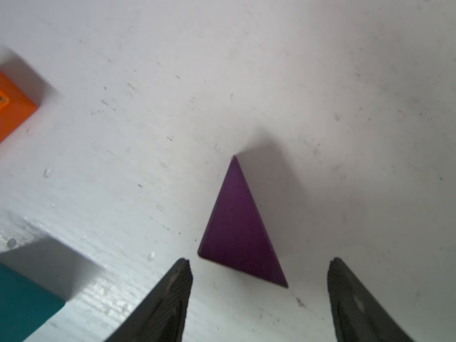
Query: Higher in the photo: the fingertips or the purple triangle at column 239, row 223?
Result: the purple triangle at column 239, row 223
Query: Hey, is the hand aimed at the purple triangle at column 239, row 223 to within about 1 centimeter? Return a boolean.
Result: false
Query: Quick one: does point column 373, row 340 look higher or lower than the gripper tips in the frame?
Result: lower
